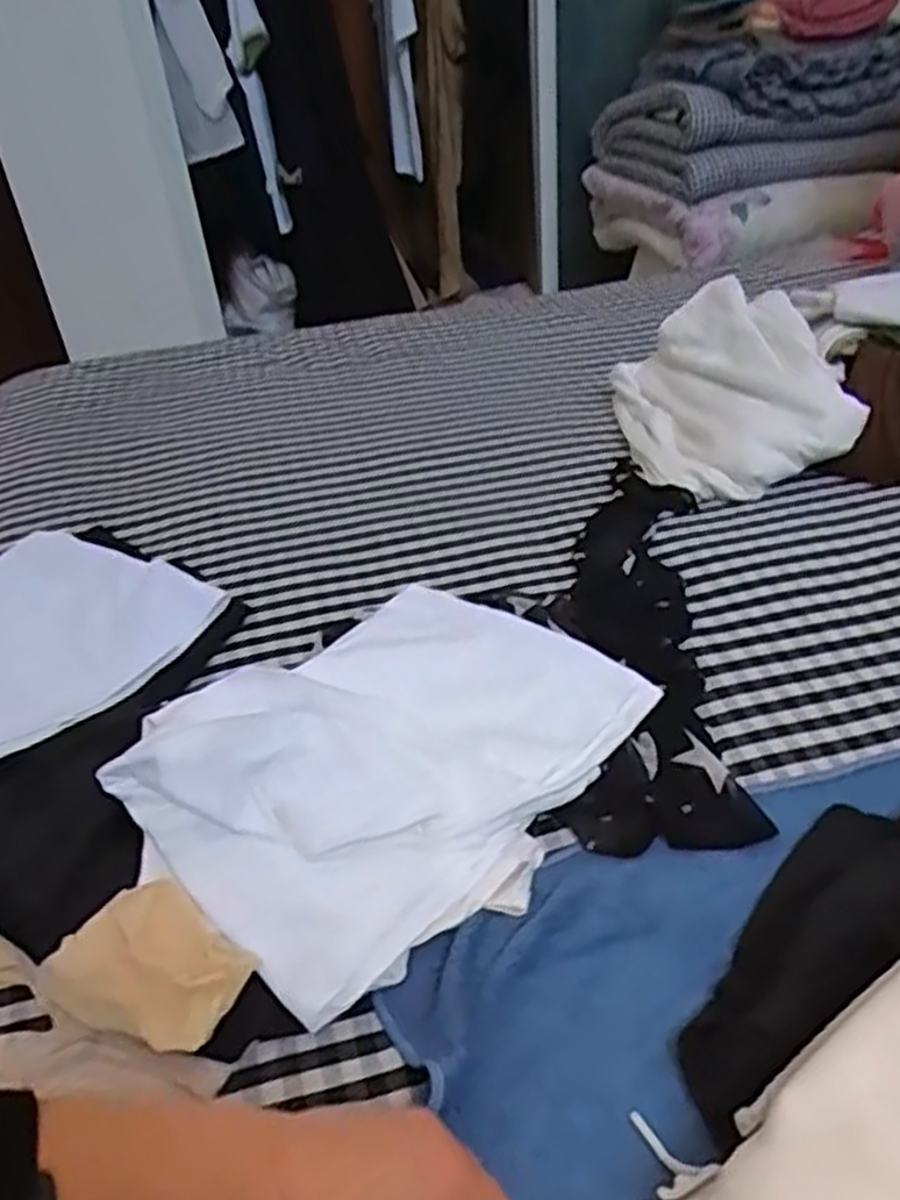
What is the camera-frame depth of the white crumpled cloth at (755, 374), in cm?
106.9
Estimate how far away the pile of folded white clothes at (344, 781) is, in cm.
65.7
